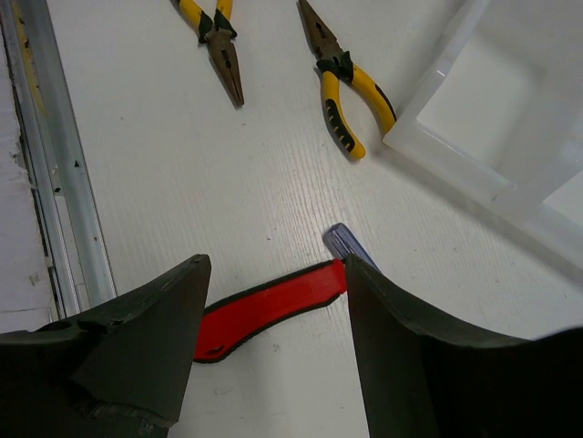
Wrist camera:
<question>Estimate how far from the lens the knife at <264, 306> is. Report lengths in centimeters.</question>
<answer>Depth: 26.8 centimeters.</answer>
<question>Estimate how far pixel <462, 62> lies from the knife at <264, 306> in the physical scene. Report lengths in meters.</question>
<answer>~0.301 meters</answer>
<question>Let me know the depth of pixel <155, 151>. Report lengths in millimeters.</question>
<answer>Approximately 299 millimeters.</answer>
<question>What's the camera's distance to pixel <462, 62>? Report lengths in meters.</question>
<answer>Pixel <462, 62> sits about 0.348 meters away.</answer>
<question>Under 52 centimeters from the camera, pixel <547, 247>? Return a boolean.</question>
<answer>True</answer>
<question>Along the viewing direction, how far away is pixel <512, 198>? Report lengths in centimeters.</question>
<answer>Somewhere near 29.1 centimeters.</answer>
